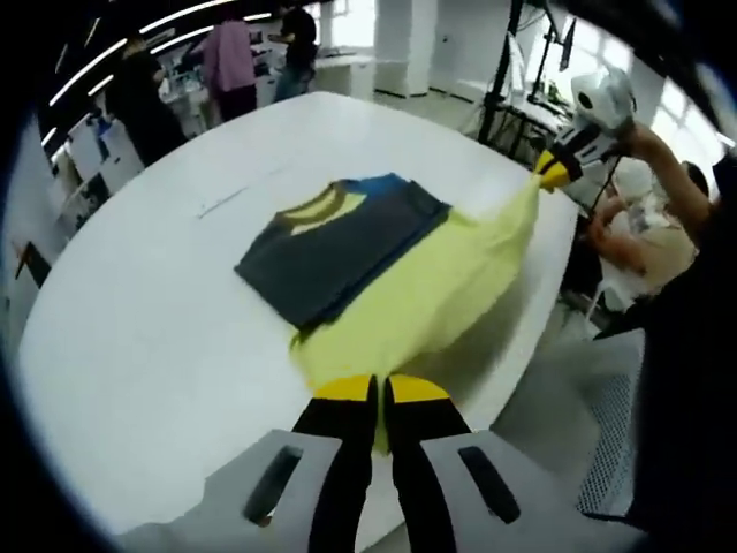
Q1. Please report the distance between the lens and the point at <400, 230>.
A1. Seen from the camera, the point at <400, 230> lies at a depth of 367 mm.

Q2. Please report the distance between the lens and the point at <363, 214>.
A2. Seen from the camera, the point at <363, 214> lies at a depth of 385 mm.

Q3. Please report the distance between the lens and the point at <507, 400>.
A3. Seen from the camera, the point at <507, 400> lies at a depth of 232 mm.

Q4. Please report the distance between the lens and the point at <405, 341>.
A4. Seen from the camera, the point at <405, 341> lies at a depth of 135 mm.

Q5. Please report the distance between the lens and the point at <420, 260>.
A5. Seen from the camera, the point at <420, 260> lies at a depth of 330 mm.

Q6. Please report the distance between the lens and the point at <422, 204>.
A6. Seen from the camera, the point at <422, 204> lies at a depth of 404 mm.

